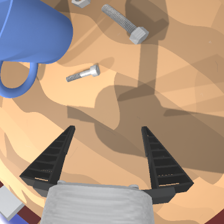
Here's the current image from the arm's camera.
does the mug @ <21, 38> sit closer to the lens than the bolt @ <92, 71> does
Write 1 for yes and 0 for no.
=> 1
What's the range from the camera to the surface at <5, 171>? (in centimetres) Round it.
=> I'd say 25 cm.
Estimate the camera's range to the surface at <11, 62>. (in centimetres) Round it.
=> 17 cm.
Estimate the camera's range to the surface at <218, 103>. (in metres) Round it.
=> Its depth is about 0.11 m.
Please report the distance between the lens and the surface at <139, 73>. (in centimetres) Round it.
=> About 13 cm from the camera.
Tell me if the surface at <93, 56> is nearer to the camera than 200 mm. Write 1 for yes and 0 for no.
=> 1
